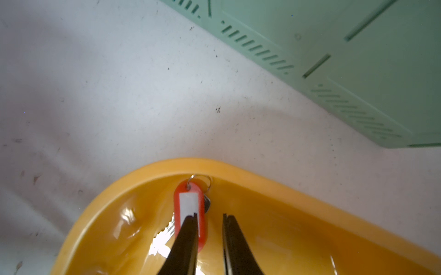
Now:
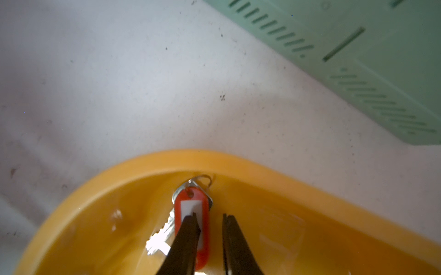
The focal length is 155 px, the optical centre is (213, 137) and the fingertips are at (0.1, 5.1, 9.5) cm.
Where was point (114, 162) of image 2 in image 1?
[124, 168]
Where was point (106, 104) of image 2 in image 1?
[116, 118]
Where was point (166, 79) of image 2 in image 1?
[168, 95]
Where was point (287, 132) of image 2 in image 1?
[276, 139]
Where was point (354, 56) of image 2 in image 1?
[327, 75]
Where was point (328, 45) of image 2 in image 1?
[305, 65]
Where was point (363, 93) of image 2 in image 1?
[339, 104]
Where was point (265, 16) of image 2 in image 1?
[252, 41]
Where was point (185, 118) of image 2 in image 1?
[185, 128]
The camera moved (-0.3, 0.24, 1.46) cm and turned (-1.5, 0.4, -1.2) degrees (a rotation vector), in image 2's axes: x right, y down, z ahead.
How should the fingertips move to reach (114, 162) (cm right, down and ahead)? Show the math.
In image 1: (124, 168)
Lens distortion: small
With the camera's turn undone = (124, 168) rotated by (1.5, -0.4, 1.2) degrees = (122, 162)
Parallax in x = 122 - 114 = 8 px, too small to triangulate
Depth ≈ 10.4 cm
Right of the camera = (x - centre x) · depth / focal length = (114 - 213) · 10.4 / 155 = -6.6 cm
Down from the camera = (y - centre y) · depth / focal length = (162 - 137) · 10.4 / 155 = 1.7 cm
From the fingertips = (right, down, depth) - fingertips = (-6.6, 1.7, 10.4) - (0.1, 5.1, 9.5) = (-6.7, -3.4, 0.9) cm
If I closed now, would that point be between the fingertips? no
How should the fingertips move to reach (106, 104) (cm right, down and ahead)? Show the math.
In image 1: (116, 118)
Lens distortion: small
With the camera's turn undone = (116, 118) rotated by (1.5, -0.4, 1.2) degrees = (115, 112)
Parallax in x = 115 - 106 = 9 px, too small to triangulate
Depth ≈ 10.6 cm
Right of the camera ≈ -7.3 cm
Down from the camera ≈ -2.1 cm
From the fingertips = (right, down, depth) - fingertips = (-7.3, -2.1, 10.6) - (0.1, 5.1, 9.5) = (-7.4, -7.2, 1.1) cm
If I closed now, would that point be between the fingertips? no
